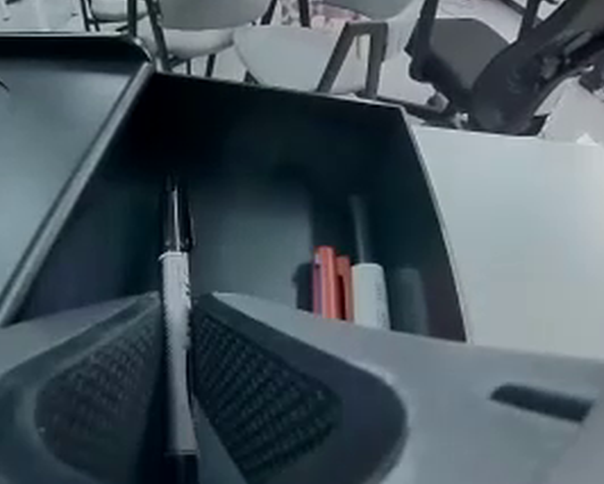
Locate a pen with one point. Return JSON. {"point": [175, 235]}
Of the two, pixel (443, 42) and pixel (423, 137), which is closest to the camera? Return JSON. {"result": "pixel (423, 137)"}
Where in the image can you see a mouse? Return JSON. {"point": null}
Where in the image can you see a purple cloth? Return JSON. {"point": null}
